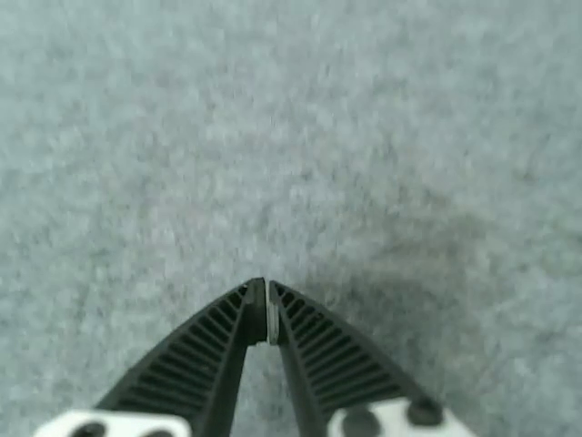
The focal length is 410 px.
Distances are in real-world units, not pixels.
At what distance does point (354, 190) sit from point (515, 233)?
8.0cm

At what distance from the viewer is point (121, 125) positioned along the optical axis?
0.768 ft

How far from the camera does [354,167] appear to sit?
8.65 inches

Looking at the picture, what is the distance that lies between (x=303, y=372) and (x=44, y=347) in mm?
138

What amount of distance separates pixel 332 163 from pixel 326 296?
7.4cm

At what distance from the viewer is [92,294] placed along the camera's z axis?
18.6cm

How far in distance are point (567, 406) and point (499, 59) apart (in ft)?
0.660

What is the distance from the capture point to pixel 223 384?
0.297ft

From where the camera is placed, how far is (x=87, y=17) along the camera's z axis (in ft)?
0.913

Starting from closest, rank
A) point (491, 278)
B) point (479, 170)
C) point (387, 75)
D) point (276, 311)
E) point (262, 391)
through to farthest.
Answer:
1. point (276, 311)
2. point (262, 391)
3. point (491, 278)
4. point (479, 170)
5. point (387, 75)

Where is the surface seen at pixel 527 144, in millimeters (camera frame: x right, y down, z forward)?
(131, -41, 227)

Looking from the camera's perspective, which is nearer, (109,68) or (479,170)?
(479,170)

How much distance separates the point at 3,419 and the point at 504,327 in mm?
210

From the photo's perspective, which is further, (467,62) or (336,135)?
(467,62)

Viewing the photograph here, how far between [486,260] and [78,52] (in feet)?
0.881

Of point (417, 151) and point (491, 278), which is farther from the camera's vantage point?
point (417, 151)

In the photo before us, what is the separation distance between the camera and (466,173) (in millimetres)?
218

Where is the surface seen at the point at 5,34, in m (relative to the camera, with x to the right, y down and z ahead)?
(-0.191, -0.124, 0.273)

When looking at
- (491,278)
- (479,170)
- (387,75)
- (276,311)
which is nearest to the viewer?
(276,311)

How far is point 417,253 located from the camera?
195 mm

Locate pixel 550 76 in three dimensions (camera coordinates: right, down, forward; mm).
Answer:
(160, -87, 252)

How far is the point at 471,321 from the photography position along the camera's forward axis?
0.590 ft

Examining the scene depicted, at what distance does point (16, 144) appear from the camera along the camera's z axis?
0.746ft
